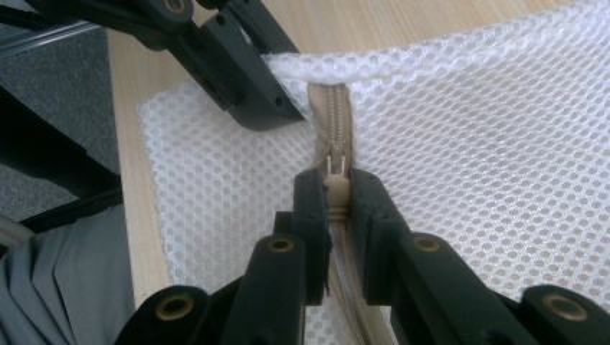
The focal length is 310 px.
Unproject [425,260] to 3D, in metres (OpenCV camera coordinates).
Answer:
(0.024, 0.017, 0.062)

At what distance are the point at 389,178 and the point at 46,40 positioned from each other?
1.269m

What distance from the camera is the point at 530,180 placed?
122 millimetres

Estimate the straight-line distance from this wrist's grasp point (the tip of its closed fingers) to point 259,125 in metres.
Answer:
0.041

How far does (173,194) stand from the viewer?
5.40 inches

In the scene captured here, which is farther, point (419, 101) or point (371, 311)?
point (419, 101)

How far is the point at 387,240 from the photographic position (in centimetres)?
7.4

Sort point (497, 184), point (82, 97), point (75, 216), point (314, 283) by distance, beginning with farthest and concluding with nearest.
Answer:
point (82, 97)
point (75, 216)
point (497, 184)
point (314, 283)

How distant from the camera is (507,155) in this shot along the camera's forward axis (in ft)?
0.415

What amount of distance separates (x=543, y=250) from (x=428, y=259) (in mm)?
83

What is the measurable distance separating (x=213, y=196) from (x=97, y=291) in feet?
0.418

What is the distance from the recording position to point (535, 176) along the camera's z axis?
0.402 ft

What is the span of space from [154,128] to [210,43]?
6.3 cm

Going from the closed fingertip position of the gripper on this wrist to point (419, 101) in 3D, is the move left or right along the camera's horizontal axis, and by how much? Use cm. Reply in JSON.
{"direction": "right", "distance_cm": 4.0}

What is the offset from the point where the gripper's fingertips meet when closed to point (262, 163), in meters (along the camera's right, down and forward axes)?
(-0.027, -0.013, 0.024)

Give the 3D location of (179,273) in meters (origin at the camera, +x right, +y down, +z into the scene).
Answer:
(-0.051, 0.041, 0.127)

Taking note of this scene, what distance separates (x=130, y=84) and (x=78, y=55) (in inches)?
41.12

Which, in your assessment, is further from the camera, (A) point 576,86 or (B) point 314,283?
(A) point 576,86

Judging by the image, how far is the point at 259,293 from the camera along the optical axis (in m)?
0.054

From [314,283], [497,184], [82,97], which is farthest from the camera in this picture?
[82,97]

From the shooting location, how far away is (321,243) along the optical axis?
7.6 cm

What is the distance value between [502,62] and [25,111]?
326mm

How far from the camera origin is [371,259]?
7.5 cm

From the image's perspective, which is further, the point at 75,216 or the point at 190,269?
the point at 75,216

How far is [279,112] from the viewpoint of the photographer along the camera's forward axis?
0.119m

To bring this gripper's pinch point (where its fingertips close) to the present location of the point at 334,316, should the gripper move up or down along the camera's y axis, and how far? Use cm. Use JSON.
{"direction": "down", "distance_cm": 3.6}

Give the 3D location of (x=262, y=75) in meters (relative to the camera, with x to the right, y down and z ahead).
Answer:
(-0.015, -0.035, 0.112)
